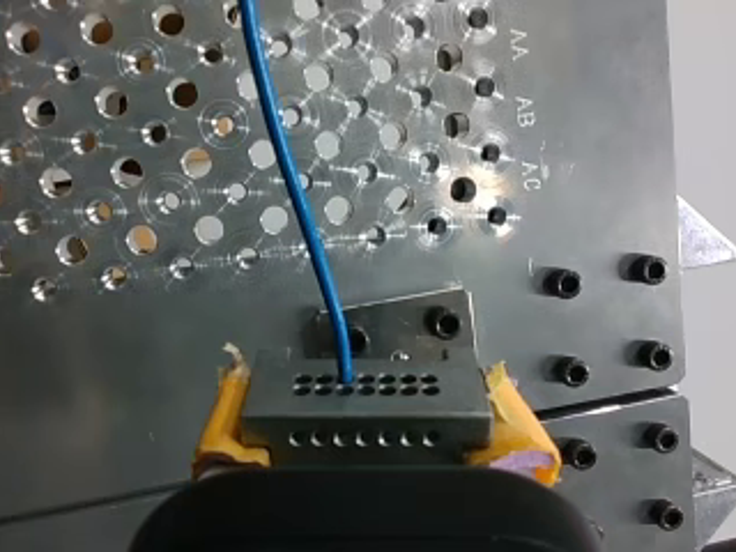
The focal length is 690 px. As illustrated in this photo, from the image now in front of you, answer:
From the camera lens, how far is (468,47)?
0.21 metres

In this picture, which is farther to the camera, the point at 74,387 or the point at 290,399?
the point at 74,387

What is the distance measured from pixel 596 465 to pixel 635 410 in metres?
0.02

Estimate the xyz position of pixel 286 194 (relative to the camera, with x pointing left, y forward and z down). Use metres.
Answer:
(0.025, 0.211, -0.025)

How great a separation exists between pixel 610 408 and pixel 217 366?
0.13 meters

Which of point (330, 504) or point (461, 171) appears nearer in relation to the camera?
point (330, 504)

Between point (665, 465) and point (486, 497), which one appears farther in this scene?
point (665, 465)

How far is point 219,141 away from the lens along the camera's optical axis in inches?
8.10

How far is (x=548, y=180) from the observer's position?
22.4cm

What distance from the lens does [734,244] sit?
0.916ft

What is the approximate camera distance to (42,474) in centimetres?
21.2

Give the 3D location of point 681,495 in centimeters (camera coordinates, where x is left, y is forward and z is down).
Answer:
(-11.2, 24.9, 7.9)

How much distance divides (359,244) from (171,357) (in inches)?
2.68

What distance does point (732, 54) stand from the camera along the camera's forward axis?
26.3 centimetres

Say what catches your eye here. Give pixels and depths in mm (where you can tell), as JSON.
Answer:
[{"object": "thin blue cable", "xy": [295, 185]}, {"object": "small grey connector", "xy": [369, 392], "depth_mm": 126}]

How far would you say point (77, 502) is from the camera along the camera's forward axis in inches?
8.49

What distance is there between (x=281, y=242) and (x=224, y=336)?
0.113 ft

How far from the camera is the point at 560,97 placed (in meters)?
0.22
